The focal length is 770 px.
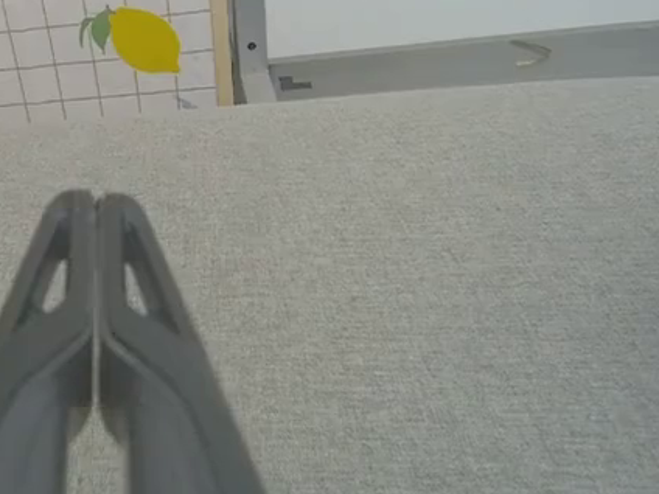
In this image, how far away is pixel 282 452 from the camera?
236 millimetres

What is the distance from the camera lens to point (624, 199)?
34.9 centimetres

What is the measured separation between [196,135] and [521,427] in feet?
0.723

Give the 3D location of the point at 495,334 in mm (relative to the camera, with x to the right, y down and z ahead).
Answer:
(49, 27, 280)

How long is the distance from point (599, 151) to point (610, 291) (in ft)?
0.338

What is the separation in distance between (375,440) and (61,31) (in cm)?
77.4

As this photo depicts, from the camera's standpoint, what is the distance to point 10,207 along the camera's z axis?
0.336 metres

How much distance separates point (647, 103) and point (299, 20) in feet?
2.487

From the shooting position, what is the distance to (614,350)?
0.905ft

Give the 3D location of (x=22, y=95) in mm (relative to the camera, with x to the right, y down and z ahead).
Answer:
(-378, -189, 918)

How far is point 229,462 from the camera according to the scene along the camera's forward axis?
74 mm

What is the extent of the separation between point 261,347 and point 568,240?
4.92 inches

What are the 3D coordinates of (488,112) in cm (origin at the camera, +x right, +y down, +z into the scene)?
(7.5, -6.7, 41.5)

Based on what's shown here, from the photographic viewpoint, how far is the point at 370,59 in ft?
3.851

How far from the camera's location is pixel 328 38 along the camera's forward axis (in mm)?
1135

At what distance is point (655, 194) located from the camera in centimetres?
35.5

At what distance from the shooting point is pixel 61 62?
2.949 ft
